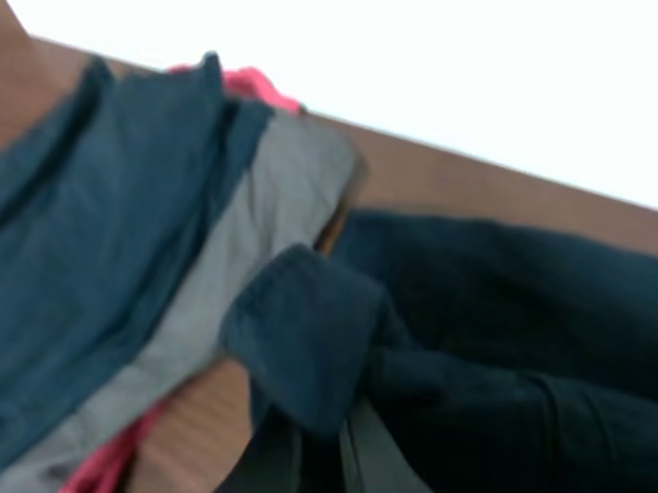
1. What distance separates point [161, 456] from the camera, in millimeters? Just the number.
286
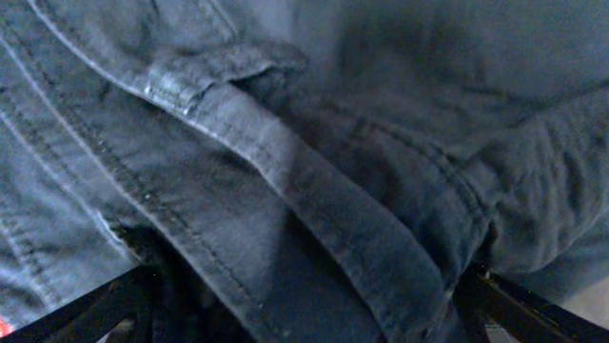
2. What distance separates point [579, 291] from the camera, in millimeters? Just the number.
121
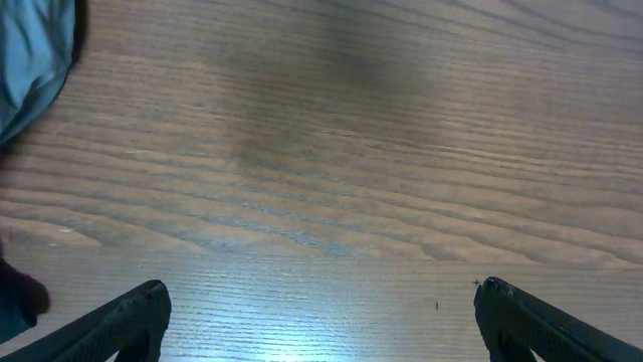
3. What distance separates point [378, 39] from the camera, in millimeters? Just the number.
269
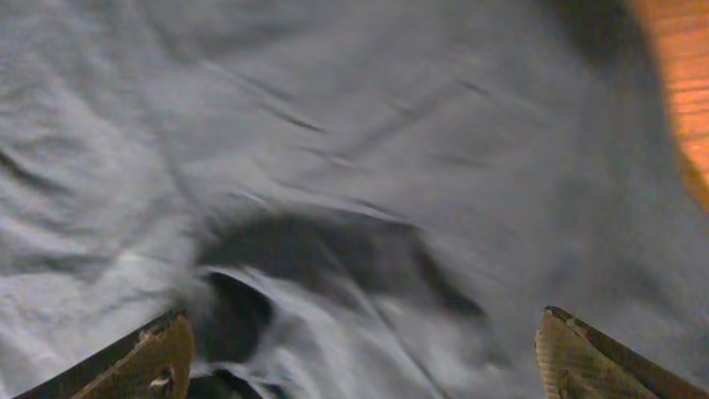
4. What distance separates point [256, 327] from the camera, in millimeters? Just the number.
287
